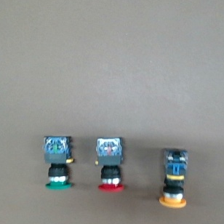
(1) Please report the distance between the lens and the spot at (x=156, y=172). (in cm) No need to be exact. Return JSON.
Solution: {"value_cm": 42}
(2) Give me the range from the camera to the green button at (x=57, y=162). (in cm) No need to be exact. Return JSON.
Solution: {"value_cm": 41}
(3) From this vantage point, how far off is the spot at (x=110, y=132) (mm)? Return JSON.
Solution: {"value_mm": 426}
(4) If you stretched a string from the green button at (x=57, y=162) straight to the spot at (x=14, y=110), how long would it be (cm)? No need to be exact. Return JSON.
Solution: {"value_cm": 11}
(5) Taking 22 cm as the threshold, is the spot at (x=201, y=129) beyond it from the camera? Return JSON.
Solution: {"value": true}
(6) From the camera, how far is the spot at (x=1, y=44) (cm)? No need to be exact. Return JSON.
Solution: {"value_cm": 45}
